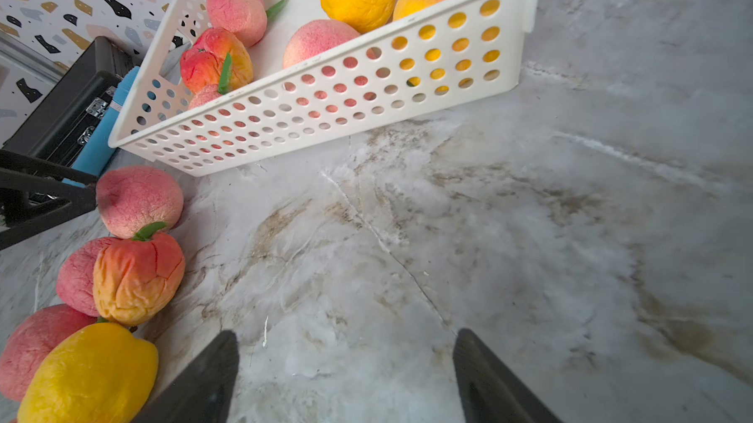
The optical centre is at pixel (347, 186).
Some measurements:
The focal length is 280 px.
Starting at the gripper's fingertips, how far do you go along each camera axis (x right, y down, z forward) to get to the pink peach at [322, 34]? Answer in cm as x, y, z. Answer: (-1.6, -14.5, 9.5)
